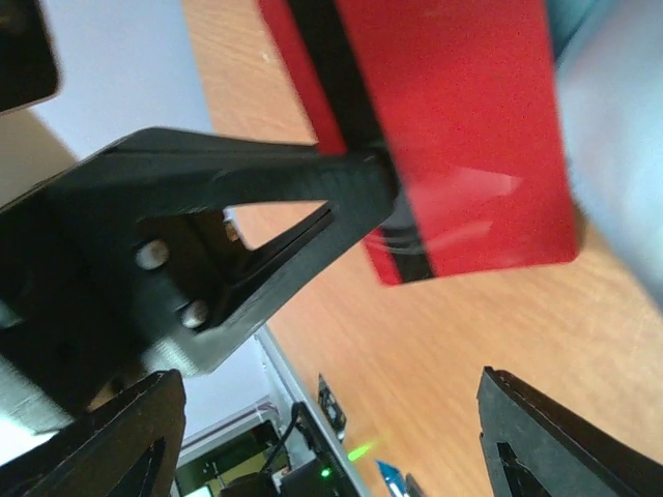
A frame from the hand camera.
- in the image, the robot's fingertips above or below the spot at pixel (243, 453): above
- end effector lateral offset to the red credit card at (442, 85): right by 2.4 centimetres
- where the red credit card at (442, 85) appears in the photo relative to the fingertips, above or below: above
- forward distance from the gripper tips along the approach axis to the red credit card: 2.5 centimetres
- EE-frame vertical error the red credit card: up by 6.5 centimetres
